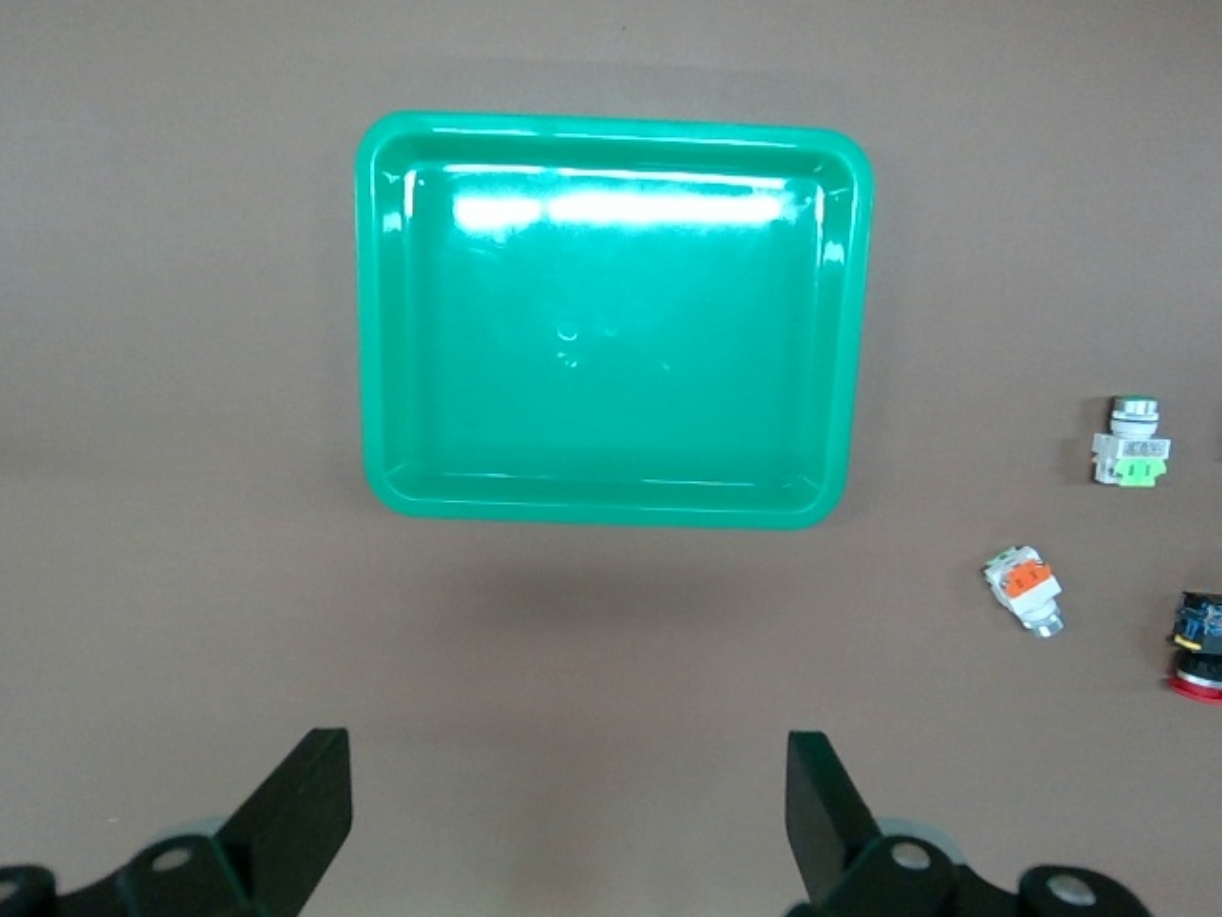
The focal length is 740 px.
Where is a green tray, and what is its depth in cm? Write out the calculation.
Location: (613, 306)
Opposite edges: (362, 311), (860, 330)
Size in pixels = sqrt((860 - 362)^2 + (330 - 311)^2) = 498 px
Physical size: about 32.8 cm
Distance = focal length * physical size / size in pixels = 740 * 32.8 / 498 = 48.7 cm
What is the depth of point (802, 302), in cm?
51.5
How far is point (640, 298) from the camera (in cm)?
51.2
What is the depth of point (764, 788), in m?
0.592
